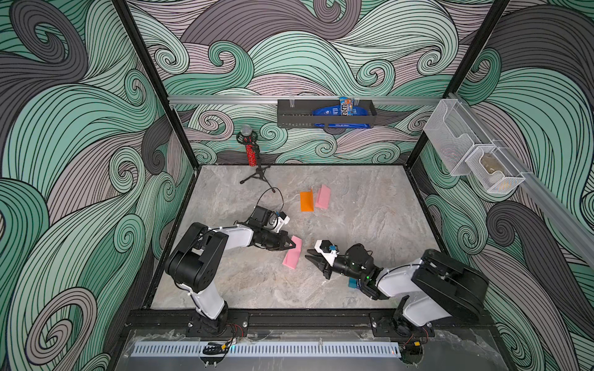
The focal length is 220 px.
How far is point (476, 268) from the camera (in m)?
0.83
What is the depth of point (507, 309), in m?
0.71
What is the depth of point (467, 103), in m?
0.87
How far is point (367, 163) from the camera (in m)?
1.27
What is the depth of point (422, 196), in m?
1.17
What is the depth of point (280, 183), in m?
1.15
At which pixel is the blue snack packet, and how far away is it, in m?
(346, 108), 0.917 m
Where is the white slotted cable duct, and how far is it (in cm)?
(241, 348), 71.1 cm
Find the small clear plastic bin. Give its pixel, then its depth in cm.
(492, 169), 67.1 cm
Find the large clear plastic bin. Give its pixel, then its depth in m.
(452, 134), 0.801 m
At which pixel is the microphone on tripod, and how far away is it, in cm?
(247, 136), 100.3 cm
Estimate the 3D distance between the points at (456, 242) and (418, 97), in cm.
63.4
